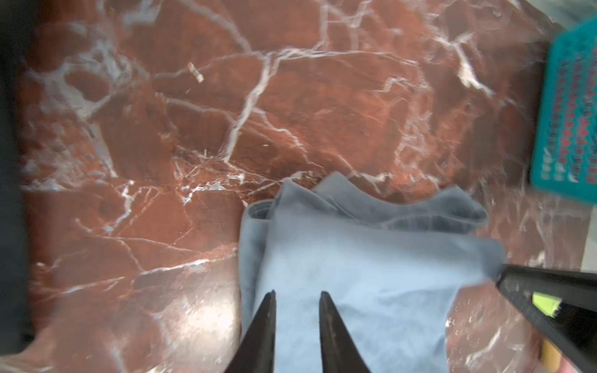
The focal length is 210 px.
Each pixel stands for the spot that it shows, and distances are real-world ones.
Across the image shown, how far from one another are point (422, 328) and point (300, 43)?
0.952ft

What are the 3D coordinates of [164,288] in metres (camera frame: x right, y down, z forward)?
(-0.094, 0.068, 0.149)

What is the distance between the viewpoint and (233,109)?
152mm

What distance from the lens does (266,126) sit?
162 mm

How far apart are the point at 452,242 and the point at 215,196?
210mm

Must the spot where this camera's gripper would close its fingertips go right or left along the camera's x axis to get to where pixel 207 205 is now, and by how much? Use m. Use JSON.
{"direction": "left", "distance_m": 0.065}

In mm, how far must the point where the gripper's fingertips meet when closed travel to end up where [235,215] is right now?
87

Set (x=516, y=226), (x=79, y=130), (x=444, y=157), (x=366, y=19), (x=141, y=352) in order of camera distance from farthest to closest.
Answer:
1. (x=516, y=226)
2. (x=444, y=157)
3. (x=366, y=19)
4. (x=141, y=352)
5. (x=79, y=130)

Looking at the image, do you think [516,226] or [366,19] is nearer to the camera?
[366,19]

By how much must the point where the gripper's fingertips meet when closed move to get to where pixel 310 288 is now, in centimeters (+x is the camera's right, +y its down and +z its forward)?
(1.1, 2.5, 7.0)

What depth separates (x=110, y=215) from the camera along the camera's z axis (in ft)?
0.435

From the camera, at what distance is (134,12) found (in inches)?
4.95

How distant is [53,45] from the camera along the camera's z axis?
115 millimetres

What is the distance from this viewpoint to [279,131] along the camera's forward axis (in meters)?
0.166

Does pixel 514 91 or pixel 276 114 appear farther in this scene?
pixel 514 91

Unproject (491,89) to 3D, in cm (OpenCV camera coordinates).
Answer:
(23.8, -11.0, 25.5)

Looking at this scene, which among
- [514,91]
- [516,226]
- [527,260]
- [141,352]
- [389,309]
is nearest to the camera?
[141,352]

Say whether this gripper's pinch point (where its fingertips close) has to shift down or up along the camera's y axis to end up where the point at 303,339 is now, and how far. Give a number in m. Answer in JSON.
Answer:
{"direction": "down", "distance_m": 0.071}

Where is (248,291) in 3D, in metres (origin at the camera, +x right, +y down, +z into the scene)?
(-0.039, 0.078, 0.166)

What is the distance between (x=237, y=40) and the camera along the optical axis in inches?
5.81

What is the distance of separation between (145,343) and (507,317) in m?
0.492

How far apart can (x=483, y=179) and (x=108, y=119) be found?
387mm

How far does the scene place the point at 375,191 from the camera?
0.684ft

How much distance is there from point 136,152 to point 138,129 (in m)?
0.014

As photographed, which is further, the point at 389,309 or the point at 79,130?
the point at 389,309

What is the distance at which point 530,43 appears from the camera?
10.78 inches

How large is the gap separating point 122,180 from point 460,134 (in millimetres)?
327
